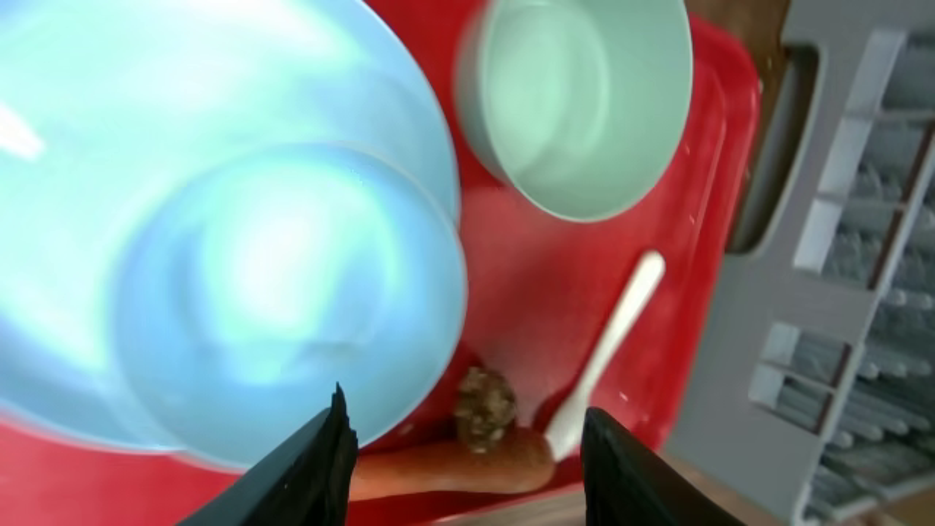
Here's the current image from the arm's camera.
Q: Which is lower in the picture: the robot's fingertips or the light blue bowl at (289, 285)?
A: the robot's fingertips
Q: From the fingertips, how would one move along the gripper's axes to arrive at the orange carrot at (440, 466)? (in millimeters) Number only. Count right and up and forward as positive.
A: -14, -132, 105
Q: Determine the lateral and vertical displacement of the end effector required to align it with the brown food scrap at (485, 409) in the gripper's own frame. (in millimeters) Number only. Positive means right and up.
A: 10, -109
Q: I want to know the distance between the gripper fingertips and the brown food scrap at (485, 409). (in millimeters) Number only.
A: 164
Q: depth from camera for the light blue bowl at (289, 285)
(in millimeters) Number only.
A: 205
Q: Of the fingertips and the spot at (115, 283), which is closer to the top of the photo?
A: the spot at (115, 283)
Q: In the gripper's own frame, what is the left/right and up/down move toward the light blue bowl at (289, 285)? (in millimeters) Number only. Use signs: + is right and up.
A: -76, -26
